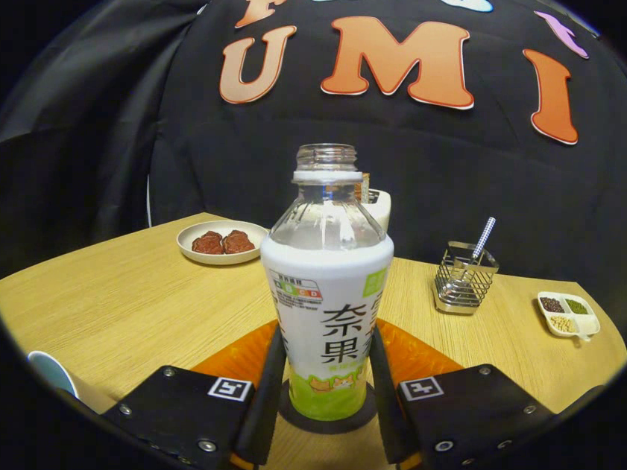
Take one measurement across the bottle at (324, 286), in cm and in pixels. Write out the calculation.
Physical size ≈ 4.5 cm
Edge pixels: (267, 279), (382, 295)
Apparent size = √((382 − 267)² + (295 − 279)²) = 116 px
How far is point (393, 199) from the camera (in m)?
0.476
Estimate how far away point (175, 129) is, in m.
0.700
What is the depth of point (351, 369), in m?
0.104
